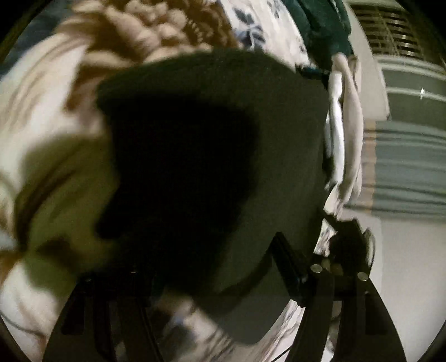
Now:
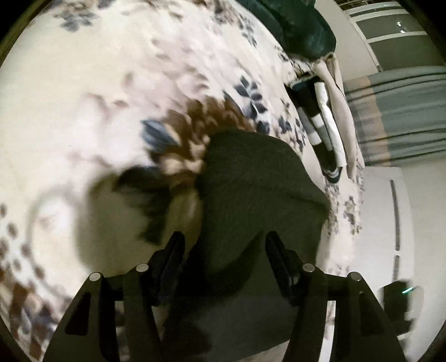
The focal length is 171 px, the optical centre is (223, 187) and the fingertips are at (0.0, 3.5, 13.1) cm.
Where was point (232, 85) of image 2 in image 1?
[233, 6]
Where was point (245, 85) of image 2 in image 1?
[249, 19]
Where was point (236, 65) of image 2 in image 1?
[248, 5]
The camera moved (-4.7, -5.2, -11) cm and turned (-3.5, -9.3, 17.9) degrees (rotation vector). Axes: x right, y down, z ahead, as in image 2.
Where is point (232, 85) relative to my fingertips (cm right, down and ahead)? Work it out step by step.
Match in image 1: (233, 6)
Lens distortion: too large to triangulate
Depth by eye ≈ 20.0 cm
Right of the camera ≈ 1.3 cm
Down from the camera ≈ -13.8 cm
Offset = (right, down, depth) − fingertips = (1.3, -13.8, 20.0) − (0.0, 3.5, 13.1) = (1.3, -17.3, 6.9) cm
Would closing now pinch that exact spot? no
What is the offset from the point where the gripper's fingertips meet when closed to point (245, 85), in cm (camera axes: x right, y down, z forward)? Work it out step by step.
Match in image 1: (249, 19)
Lens distortion: too large to triangulate
Depth by eye ≈ 21.9 cm
Right of the camera ≈ 3.3 cm
Down from the camera ≈ -15.3 cm
Offset = (right, down, depth) − fingertips = (3.3, -15.3, 21.9) − (0.0, 3.5, 13.1) = (3.3, -18.8, 8.8) cm
Would closing now pinch that exact spot? no
